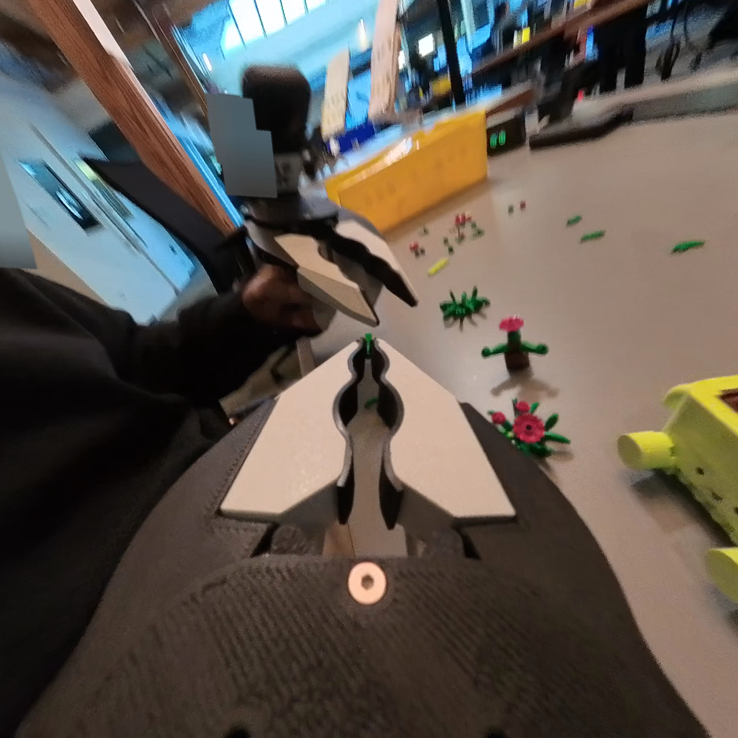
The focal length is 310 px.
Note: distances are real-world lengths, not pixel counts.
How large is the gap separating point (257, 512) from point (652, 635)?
0.146m

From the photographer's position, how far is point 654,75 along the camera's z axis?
266.8cm

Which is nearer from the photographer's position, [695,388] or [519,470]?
[519,470]

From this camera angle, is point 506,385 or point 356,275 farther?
point 356,275

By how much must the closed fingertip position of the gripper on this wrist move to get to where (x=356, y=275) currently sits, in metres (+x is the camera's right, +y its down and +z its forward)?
(-0.010, -0.060, 0.096)

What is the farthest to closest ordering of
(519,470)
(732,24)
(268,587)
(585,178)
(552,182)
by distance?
(732,24) → (552,182) → (585,178) → (519,470) → (268,587)

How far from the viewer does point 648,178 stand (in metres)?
0.338

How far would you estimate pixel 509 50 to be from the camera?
2.046 metres

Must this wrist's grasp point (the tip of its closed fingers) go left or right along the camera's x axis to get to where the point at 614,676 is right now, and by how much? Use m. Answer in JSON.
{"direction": "right", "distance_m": 0.032}

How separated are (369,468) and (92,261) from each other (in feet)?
15.880

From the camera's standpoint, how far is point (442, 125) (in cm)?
65.7

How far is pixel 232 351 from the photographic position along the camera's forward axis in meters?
0.330

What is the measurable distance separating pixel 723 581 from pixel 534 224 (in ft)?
1.201

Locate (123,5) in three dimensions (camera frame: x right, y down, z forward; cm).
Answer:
(-328.8, -486.2, 414.2)

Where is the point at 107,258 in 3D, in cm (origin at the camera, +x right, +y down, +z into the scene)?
(-323.6, -136.4, 383.6)

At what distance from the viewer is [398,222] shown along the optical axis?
1.930 ft

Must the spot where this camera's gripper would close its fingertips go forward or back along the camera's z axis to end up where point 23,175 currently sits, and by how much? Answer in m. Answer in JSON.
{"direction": "forward", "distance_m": 3.113}

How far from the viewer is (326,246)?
0.259 m

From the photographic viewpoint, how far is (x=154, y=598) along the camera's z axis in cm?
5.1

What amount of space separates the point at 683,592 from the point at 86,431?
0.324 m

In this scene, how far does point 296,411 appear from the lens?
0.090 metres

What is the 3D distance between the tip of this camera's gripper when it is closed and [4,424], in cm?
22.0

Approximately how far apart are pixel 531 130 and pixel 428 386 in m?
0.871

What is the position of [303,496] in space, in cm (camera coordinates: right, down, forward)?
(-1.4, 2.7, 6.7)

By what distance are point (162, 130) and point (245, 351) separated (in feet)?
6.149

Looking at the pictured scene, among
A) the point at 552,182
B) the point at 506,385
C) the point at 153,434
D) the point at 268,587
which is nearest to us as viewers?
the point at 268,587

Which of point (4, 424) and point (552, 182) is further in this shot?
point (552, 182)
